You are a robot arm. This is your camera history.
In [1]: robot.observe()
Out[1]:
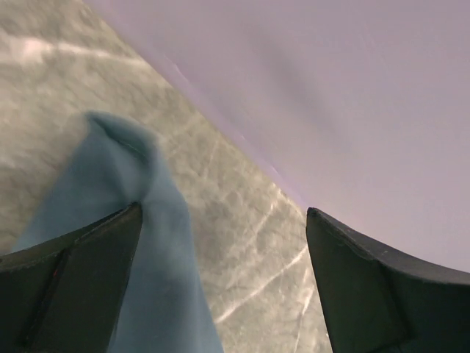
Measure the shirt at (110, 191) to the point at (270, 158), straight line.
approx. 5.2 inches

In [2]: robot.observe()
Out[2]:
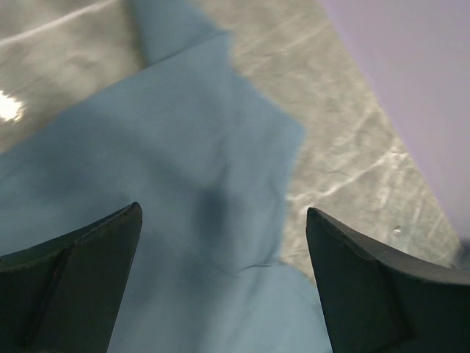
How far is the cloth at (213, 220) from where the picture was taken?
approx. 8.6 inches

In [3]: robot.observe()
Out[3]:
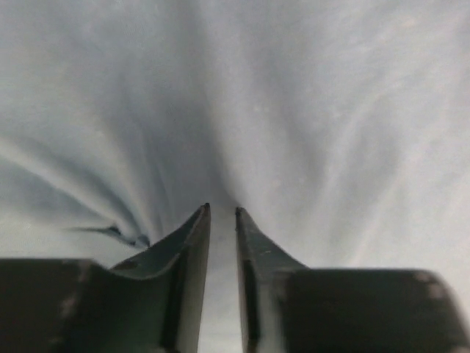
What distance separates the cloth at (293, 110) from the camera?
approx. 5.8 inches

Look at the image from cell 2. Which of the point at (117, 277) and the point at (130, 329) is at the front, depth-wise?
the point at (117, 277)

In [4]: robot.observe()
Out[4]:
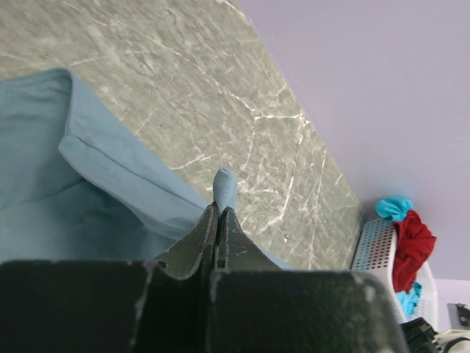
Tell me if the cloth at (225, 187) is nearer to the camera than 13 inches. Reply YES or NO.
YES

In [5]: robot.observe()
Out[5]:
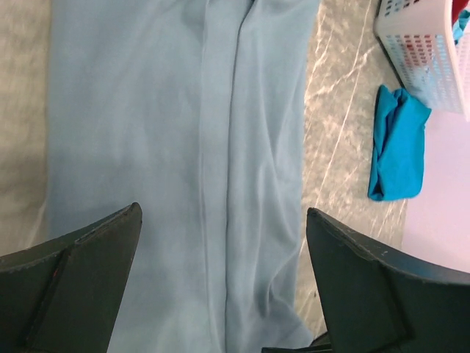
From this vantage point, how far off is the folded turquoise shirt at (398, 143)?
approx. 20.3 inches

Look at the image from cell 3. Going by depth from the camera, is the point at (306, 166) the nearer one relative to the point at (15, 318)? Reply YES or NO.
NO

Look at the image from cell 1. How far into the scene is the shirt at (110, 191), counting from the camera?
approx. 6.9 inches

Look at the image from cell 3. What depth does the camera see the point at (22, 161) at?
approx. 4.8 inches

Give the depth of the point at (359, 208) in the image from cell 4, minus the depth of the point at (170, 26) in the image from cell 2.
23.6 inches

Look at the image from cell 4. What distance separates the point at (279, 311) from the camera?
approx. 1.2 inches

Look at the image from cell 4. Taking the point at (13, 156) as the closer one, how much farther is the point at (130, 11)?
approx. 4.4 inches

